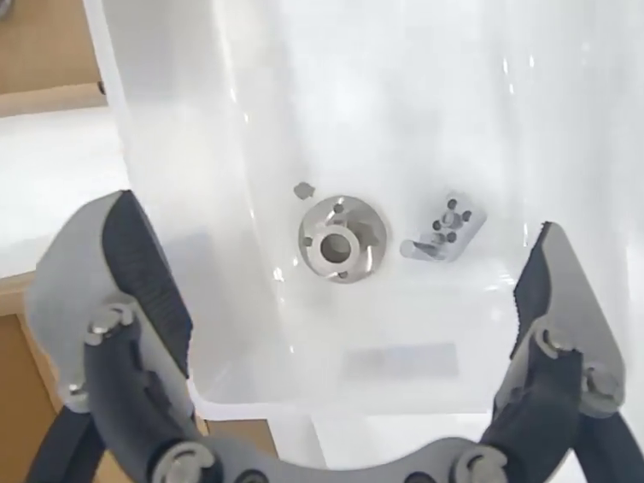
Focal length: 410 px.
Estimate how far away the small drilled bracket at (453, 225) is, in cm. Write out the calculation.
Physical size ≈ 4.5 cm
Opposite edges: (420, 259), (474, 205)
Size in pixels = √((474 − 420)² + (259 − 205)²) = 76 px
Distance from the camera = focal length × physical size ÷ size in pixels = 410 × 4.5 ÷ 76 = 24.3 cm
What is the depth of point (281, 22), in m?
0.239
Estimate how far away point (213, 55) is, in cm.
25.2
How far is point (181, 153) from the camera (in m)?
0.223
